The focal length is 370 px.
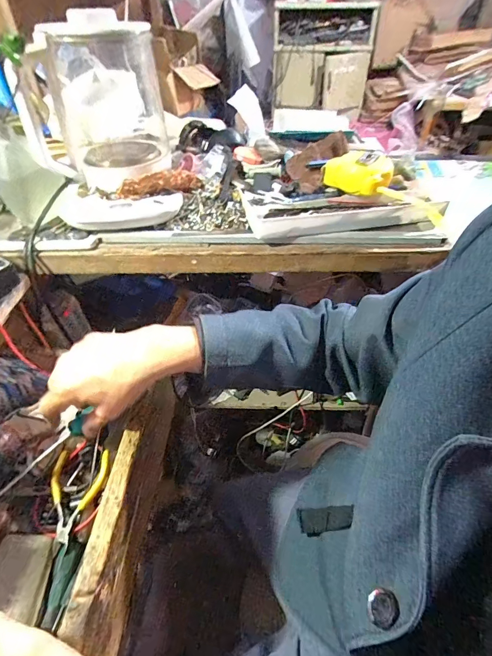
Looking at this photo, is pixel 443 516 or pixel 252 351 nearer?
pixel 443 516

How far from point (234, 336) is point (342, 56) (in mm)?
2628

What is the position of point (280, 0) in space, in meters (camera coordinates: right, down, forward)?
(0.194, -1.812, 2.045)

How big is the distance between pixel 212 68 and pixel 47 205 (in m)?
1.567

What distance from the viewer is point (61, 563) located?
0.393m

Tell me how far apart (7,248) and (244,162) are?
1.162 ft

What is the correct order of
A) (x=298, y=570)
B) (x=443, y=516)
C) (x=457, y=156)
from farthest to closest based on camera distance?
(x=457, y=156)
(x=298, y=570)
(x=443, y=516)

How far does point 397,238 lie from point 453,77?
217.0 centimetres

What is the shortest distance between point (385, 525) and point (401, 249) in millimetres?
343

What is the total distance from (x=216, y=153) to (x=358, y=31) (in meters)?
2.330

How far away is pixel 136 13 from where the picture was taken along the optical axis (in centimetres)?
137.7

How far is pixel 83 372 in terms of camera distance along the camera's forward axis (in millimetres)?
365

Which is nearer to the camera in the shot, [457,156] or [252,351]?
[252,351]

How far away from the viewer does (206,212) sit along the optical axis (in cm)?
52.4

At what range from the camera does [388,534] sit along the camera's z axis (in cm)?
24.4

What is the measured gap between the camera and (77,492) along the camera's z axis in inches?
17.55

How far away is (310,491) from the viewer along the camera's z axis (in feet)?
1.735

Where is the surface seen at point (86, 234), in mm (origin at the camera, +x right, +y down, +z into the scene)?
(-218, -128, 504)

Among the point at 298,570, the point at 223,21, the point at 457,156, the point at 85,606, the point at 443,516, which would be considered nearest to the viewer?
the point at 443,516

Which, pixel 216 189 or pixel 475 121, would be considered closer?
pixel 216 189

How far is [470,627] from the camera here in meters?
0.245

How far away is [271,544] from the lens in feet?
1.765

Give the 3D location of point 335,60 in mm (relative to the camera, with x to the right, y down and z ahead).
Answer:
(557, -1669, 2307)
